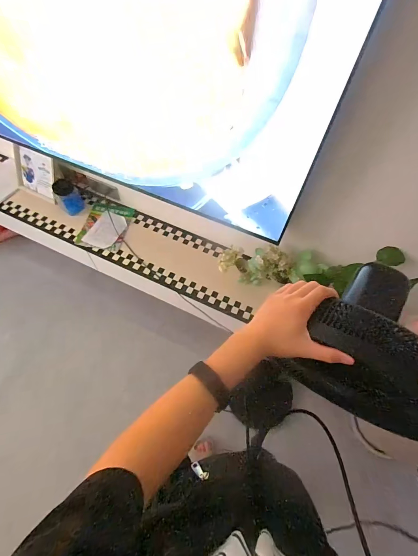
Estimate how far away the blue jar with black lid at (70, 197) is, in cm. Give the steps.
Opposite edges: (57, 180), (80, 214)
Physical span ≈ 20.0 cm
Apparent span = √((80 − 57)² + (214 − 180)²) = 41 px
Focal length ≈ 280 px
Distance = focal length × physical span ÷ apparent span = 280 × 20.0 ÷ 41 = 136.6 cm
